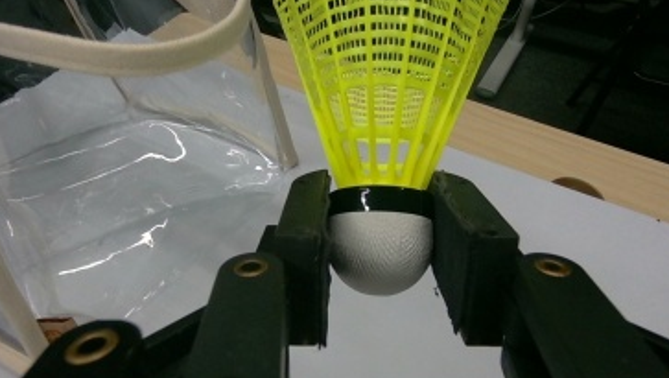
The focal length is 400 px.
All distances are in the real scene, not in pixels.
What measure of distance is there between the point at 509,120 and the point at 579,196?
4.74 inches

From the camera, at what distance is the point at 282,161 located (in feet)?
1.163

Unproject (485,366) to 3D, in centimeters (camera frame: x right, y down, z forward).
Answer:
(9.4, 11.0, 24.7)

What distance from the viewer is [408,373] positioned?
0.814ft

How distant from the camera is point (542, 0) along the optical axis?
1.466m

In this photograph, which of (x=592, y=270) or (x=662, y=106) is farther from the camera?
(x=662, y=106)

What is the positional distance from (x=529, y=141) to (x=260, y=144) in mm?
262

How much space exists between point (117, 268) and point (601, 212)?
0.374m

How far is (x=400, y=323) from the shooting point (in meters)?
0.267

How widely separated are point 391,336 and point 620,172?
0.272m

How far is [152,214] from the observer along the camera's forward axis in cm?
33.1

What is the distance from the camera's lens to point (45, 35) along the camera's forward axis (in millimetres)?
125

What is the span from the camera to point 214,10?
225 mm

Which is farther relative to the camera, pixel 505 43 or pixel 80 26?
pixel 505 43

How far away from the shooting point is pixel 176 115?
15.52 inches

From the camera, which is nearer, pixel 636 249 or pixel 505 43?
pixel 636 249

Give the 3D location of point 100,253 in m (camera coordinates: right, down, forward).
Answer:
(-0.178, 0.049, 0.310)
